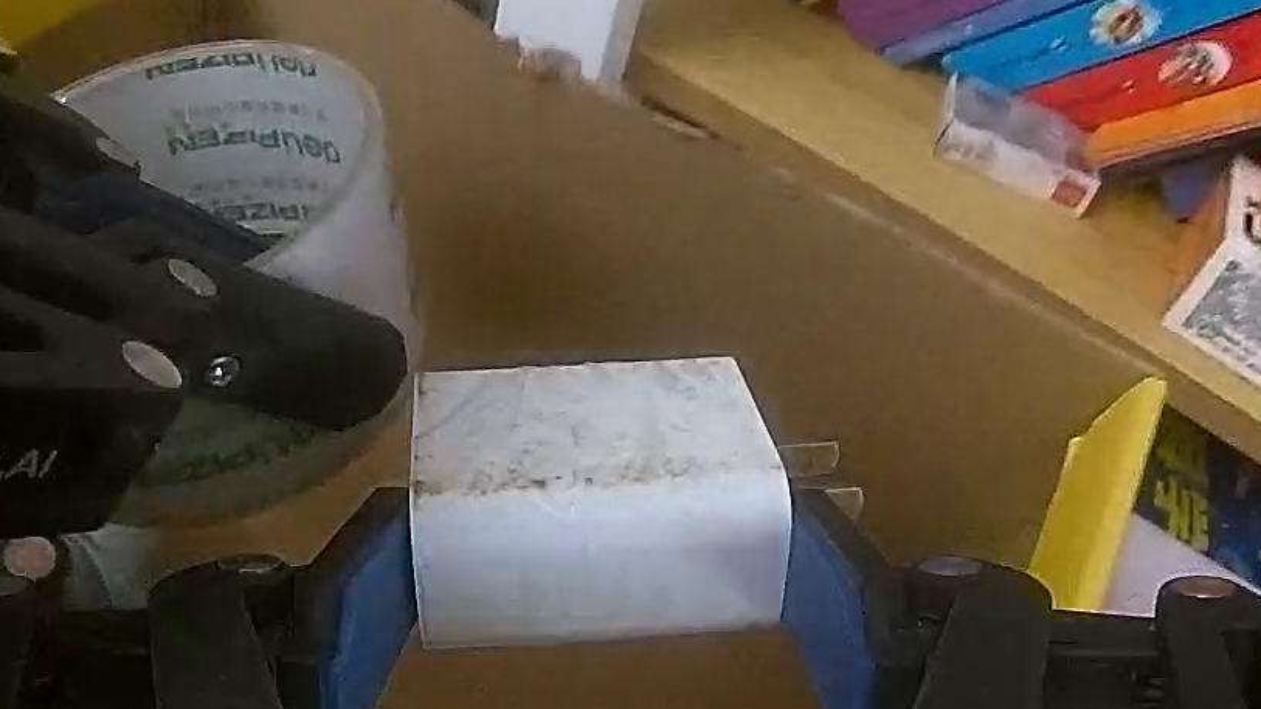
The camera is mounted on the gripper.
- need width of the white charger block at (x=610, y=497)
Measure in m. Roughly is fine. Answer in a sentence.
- The real-world width of the white charger block at (x=610, y=497) is close to 0.04 metres.
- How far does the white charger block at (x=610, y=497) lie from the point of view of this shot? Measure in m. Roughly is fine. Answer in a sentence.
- From the lens, the white charger block at (x=610, y=497) is about 0.13 metres away.
